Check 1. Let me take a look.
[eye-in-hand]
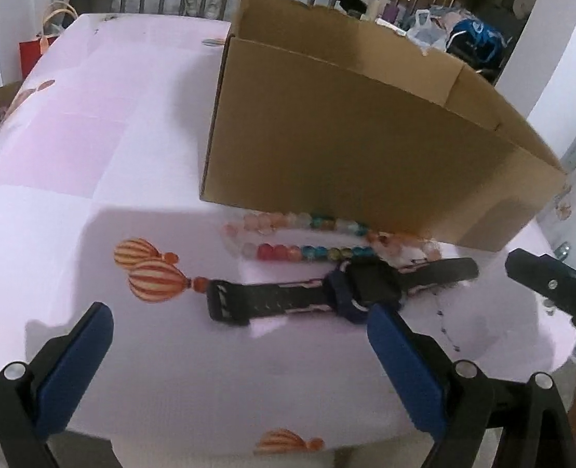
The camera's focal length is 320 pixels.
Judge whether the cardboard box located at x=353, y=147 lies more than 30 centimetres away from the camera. No
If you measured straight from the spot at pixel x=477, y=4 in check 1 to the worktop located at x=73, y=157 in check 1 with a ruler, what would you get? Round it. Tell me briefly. ~265 centimetres
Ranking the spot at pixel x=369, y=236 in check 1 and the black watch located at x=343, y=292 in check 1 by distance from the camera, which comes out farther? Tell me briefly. The spot at pixel x=369, y=236 in check 1 is the farther one.
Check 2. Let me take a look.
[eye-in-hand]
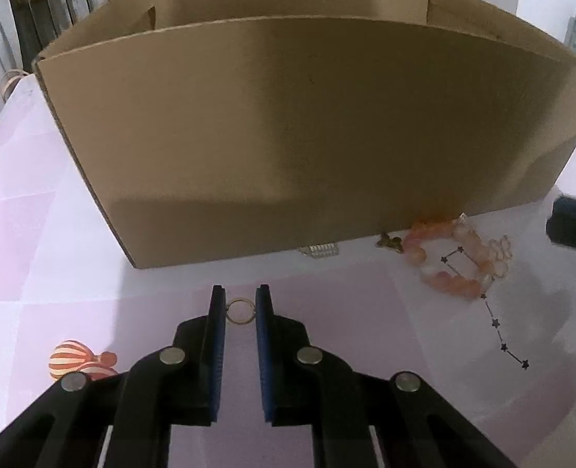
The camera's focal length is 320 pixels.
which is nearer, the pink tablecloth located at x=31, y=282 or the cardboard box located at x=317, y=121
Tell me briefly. The cardboard box is nearer the lens.
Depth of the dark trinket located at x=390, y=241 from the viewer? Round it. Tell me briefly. The camera is 17 centimetres from the dark trinket located at x=390, y=241.
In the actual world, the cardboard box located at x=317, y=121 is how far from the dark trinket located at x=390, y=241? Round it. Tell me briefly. My estimate is 9 centimetres.
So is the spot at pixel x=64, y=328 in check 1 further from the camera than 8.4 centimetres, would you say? Yes
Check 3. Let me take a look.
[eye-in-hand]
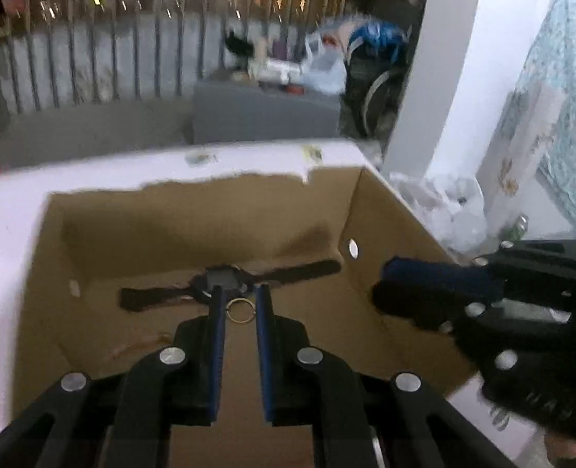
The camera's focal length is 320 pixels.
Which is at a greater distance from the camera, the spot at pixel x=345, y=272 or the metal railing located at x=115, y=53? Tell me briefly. The metal railing located at x=115, y=53 sits farther back.
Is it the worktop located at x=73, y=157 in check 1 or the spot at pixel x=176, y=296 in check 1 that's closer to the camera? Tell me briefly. That would be the spot at pixel x=176, y=296 in check 1.
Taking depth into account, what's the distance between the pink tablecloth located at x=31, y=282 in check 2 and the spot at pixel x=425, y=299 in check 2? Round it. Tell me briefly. It's about 21 centimetres.
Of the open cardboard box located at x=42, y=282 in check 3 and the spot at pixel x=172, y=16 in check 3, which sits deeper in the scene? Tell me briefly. That would be the spot at pixel x=172, y=16 in check 3.
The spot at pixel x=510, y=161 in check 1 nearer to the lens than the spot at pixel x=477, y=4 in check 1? Yes
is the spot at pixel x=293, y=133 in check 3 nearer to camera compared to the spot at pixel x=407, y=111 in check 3 Yes
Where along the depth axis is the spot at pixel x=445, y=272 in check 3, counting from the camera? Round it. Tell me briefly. About 13 centimetres from the camera.
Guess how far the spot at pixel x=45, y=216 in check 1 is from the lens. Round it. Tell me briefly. I'd estimate 16 centimetres.
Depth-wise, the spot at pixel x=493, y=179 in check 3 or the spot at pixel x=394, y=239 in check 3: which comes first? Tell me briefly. The spot at pixel x=394, y=239 in check 3, by the look of it.
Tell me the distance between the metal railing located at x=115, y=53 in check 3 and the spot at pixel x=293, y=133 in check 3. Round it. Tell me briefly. 144 centimetres or so.
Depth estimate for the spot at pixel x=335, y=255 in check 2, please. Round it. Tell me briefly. I'd say 16 centimetres.
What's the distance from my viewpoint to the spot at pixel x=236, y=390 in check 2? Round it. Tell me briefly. Around 12 centimetres.
